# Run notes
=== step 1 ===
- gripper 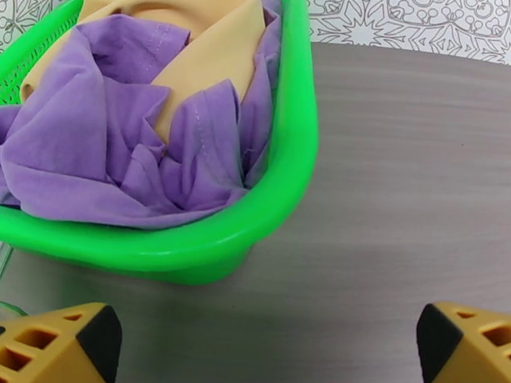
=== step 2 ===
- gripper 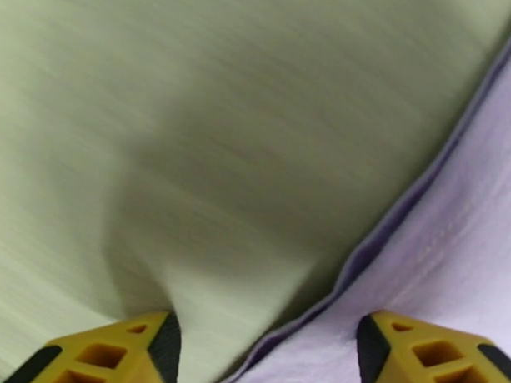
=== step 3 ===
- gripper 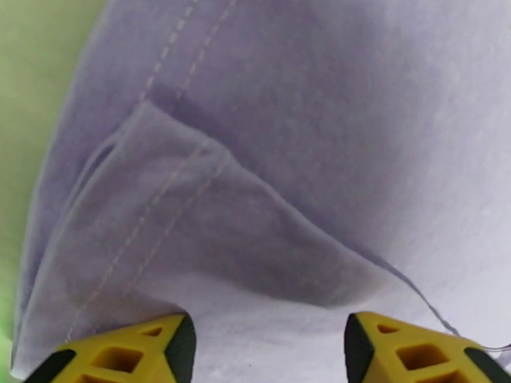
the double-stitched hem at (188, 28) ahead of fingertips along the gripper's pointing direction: 1.0 cm
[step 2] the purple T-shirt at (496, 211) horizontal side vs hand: right
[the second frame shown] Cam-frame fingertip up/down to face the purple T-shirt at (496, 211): up
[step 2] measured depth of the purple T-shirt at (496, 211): 7.3 cm
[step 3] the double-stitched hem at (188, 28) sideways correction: 1.5 cm to the left
